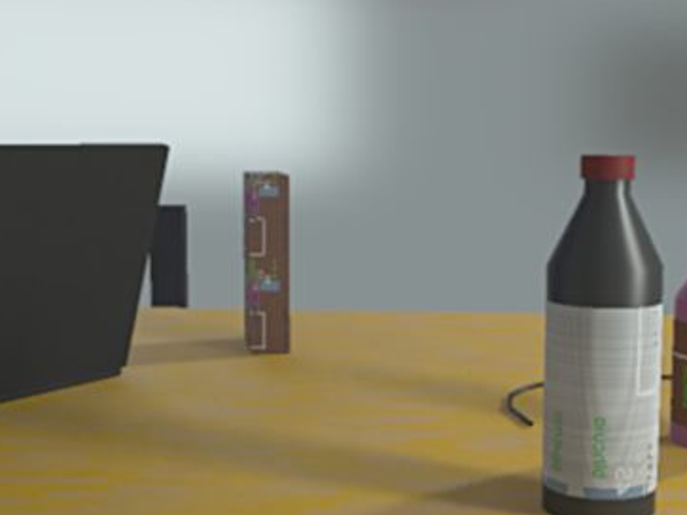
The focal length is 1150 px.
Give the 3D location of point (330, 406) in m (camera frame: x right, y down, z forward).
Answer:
(-0.010, 0.115, 0.894)

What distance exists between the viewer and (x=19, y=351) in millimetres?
909

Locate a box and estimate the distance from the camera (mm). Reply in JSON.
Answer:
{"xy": [265, 262], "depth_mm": 1095}

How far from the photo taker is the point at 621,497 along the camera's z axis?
2.001 feet

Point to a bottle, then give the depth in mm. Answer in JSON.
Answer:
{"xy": [602, 356], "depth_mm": 602}

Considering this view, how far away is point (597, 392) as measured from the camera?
1.985 ft

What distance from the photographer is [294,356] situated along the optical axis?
1092 millimetres

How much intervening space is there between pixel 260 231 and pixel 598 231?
0.531 meters

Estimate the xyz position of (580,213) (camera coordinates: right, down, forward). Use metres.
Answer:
(0.129, -0.024, 0.618)

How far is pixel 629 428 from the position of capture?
60.7 centimetres

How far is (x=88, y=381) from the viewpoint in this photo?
3.215 feet

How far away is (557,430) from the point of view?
622 millimetres

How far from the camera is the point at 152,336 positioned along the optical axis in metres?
1.207

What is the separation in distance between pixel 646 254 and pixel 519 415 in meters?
0.269
